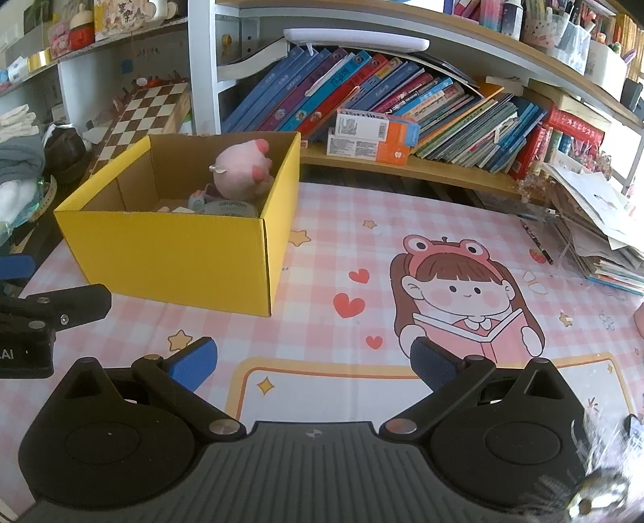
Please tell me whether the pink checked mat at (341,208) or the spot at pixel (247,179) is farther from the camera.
the pink checked mat at (341,208)
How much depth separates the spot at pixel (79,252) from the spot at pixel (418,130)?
7.6 inches
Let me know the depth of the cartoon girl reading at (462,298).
13.0 inches
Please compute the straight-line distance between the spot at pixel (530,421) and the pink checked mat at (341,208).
16.7 inches
